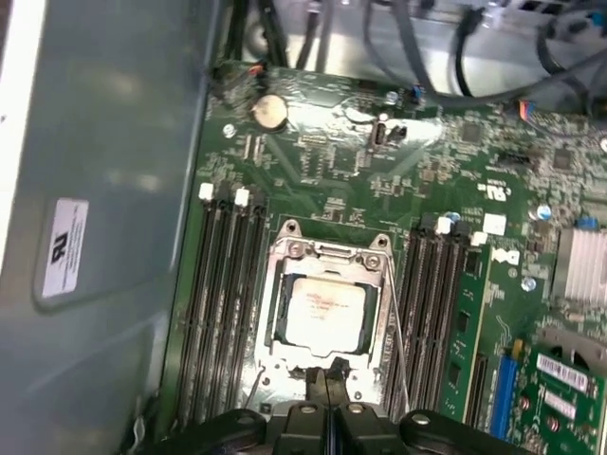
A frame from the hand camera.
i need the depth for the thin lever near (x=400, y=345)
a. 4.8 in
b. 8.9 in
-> b
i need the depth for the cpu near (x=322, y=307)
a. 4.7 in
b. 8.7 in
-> b
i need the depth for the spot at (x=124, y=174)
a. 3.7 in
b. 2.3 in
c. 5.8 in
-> c
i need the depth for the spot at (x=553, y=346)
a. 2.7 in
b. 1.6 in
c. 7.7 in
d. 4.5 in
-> c
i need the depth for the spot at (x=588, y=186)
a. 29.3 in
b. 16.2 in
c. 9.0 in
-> c
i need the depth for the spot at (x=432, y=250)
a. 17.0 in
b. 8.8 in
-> b
